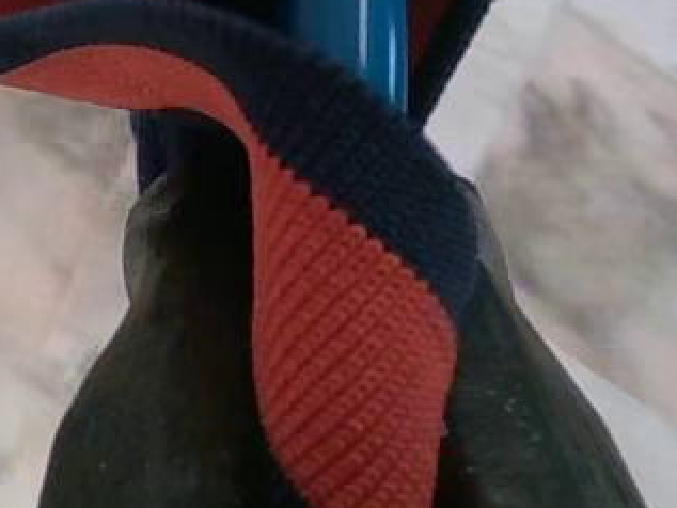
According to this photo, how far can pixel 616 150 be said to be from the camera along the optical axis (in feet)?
2.937

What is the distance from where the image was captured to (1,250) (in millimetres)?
790

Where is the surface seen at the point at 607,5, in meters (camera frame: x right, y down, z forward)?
(0.303, -0.283, 0.985)

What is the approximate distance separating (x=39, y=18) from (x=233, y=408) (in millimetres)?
36

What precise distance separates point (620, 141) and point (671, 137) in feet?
0.173

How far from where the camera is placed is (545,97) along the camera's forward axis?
0.922 meters

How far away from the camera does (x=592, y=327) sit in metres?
0.804

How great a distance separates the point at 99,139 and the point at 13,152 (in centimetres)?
8.9

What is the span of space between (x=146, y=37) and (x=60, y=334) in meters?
0.741

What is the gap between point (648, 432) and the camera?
766mm

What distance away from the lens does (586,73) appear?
938 mm

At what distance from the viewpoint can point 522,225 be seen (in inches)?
33.38

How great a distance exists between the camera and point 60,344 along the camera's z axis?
752 millimetres

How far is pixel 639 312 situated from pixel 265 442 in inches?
31.70

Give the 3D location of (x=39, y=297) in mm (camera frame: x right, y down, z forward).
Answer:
(-277, 41, 771)

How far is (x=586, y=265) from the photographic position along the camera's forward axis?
2.731 feet

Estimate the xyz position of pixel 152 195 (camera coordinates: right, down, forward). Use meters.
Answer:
(-0.018, -0.006, 0.081)
